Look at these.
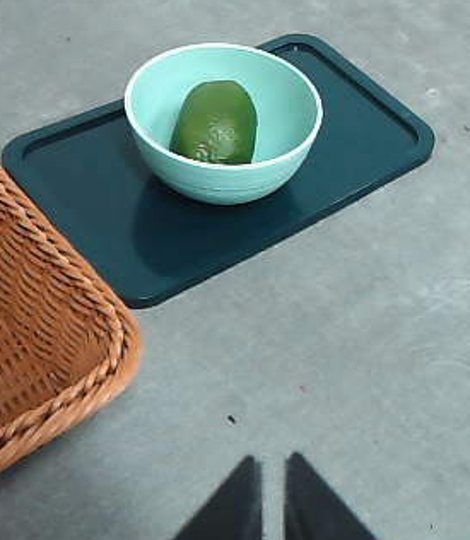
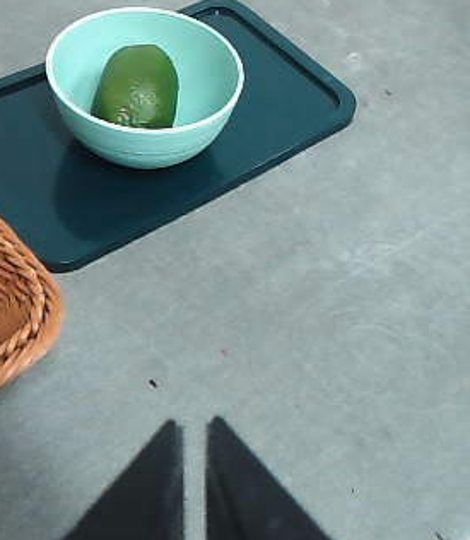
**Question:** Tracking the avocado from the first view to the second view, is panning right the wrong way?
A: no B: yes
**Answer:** B

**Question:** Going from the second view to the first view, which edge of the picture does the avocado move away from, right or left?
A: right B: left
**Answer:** B

